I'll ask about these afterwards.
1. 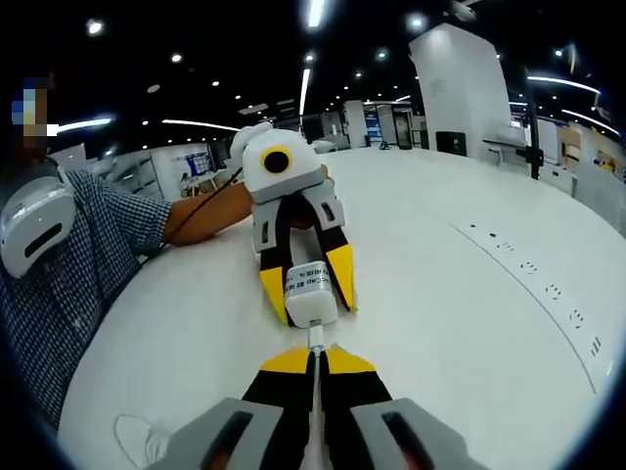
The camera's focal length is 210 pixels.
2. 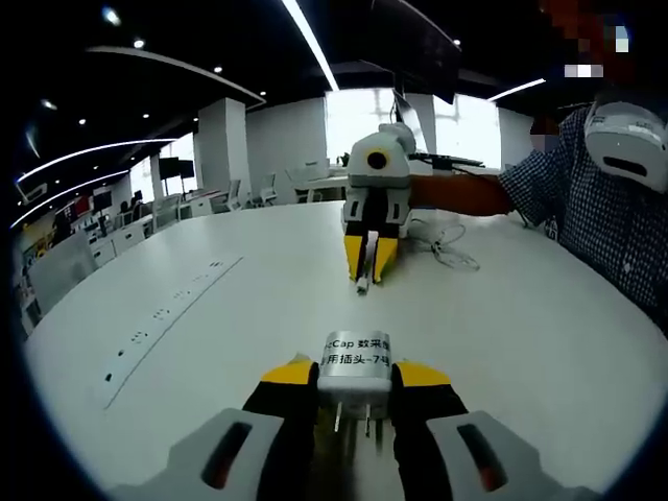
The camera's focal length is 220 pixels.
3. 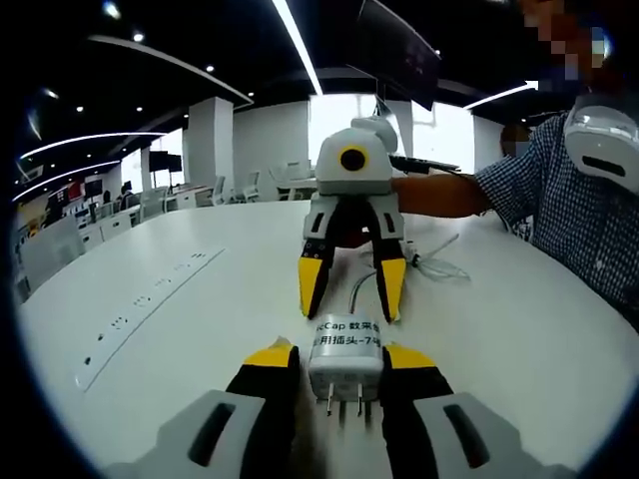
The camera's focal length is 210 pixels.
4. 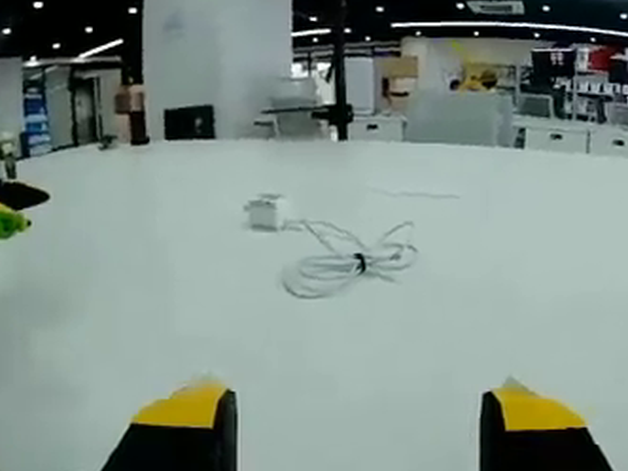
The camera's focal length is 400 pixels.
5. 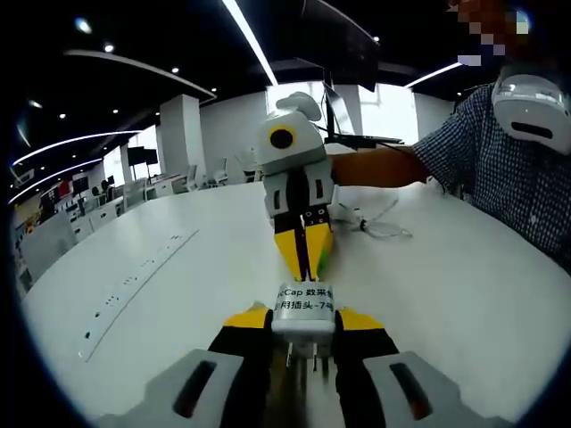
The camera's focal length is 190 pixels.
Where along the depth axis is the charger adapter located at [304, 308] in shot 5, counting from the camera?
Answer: 9.0 centimeters.
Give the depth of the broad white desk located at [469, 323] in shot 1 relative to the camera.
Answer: 11.7 centimeters.
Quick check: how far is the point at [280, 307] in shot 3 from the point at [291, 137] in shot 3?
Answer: 494.4 centimeters.
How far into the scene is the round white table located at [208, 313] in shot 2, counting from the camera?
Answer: 19.2 centimeters.
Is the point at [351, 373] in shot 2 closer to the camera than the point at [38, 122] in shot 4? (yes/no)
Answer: Yes.
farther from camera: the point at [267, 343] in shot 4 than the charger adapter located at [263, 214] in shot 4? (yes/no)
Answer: No.
